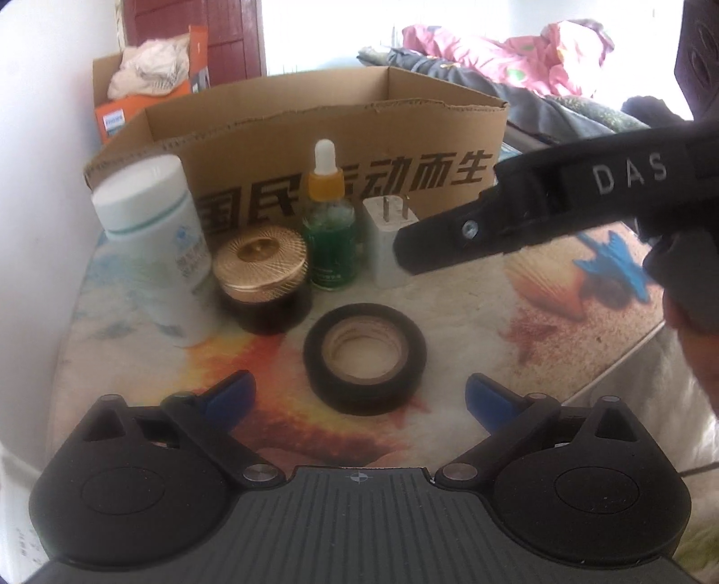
(1) Tell me: the open cardboard box near [360, 148] or the pink blanket near [494, 50], which is nearer the camera?
Solution: the open cardboard box
(2) Please give distance of the pink blanket near [494, 50] from the gold-lidded black jar near [263, 279].
Solution: about 992 millimeters
(3) From this vantage point, how far off is the black tape roll near [364, 360]?
Solution: about 178 millimeters
